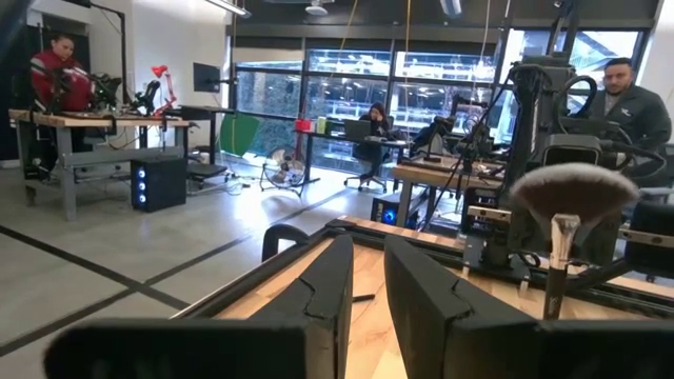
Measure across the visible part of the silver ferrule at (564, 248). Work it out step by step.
Real size: about 4.4 cm
Opposite edges: (564, 269), (565, 215)
Apparent size = sqrt((565 - 564)^2 + (269 - 215)^2) = 54 px
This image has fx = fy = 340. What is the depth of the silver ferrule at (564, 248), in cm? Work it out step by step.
Distance = focal length * real size / apparent size = 340 * 4.4 / 54 = 27.7 cm
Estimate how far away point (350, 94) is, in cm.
488.0
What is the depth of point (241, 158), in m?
5.47
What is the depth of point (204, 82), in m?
4.22
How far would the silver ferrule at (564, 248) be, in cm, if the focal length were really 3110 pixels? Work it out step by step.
Distance = focal length * real size / apparent size = 3110 * 4.4 / 54 = 253.4 cm
